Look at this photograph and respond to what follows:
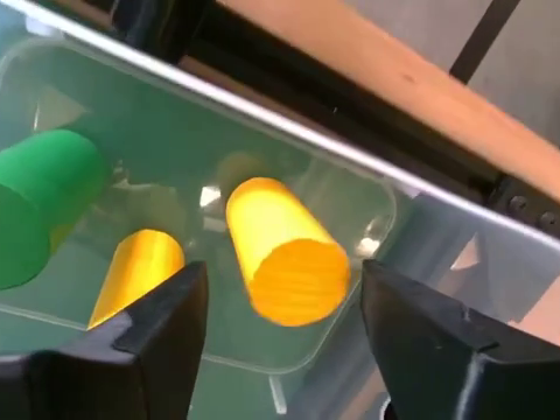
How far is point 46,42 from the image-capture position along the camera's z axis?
0.425ft

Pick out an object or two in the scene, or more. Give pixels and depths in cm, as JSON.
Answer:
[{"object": "green cylinder", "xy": [5, 210], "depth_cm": 8.3}]

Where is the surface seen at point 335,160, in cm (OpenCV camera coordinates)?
(2.4, -2.2, 17.1)

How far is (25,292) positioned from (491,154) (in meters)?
0.23

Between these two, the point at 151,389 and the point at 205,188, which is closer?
the point at 151,389

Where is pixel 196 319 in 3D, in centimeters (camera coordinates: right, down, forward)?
(-2.0, 2.6, 8.9)

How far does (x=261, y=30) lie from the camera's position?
0.14 meters

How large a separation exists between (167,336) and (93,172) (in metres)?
0.09

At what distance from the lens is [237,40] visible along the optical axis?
0.14 m

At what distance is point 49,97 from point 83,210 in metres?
0.05

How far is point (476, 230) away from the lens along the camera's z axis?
180 millimetres

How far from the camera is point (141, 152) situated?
151 mm

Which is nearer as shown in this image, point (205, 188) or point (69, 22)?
point (69, 22)

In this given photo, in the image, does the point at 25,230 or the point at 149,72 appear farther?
the point at 149,72

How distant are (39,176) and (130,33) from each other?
60mm

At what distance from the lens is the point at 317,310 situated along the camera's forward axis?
0.367 ft

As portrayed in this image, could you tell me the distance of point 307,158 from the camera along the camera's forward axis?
0.552 feet

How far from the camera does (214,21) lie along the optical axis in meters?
0.13
